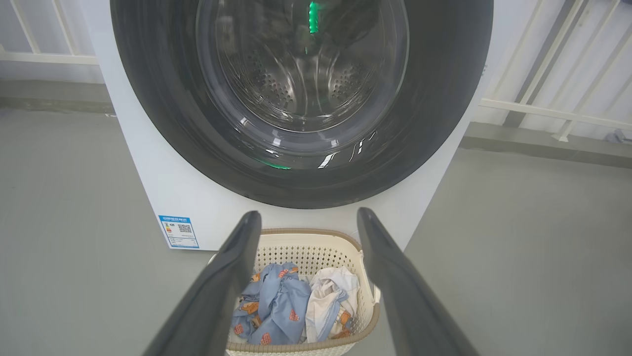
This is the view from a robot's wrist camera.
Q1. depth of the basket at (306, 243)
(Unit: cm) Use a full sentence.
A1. The basket at (306, 243) appears at a camera distance of 53.9 centimetres.

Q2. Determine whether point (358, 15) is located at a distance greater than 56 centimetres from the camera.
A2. No

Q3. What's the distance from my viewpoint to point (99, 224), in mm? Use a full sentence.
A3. The z-distance from the camera to point (99, 224) is 628 millimetres.

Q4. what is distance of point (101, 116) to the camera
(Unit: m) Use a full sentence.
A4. From the viewpoint of this photo, point (101, 116) is 1.058 metres away.

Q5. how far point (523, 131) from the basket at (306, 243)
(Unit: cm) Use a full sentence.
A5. Taking depth into account, point (523, 131) and the basket at (306, 243) are 130.9 centimetres apart.

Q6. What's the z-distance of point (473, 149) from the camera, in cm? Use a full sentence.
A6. The distance from the camera to point (473, 149) is 117.9 centimetres.

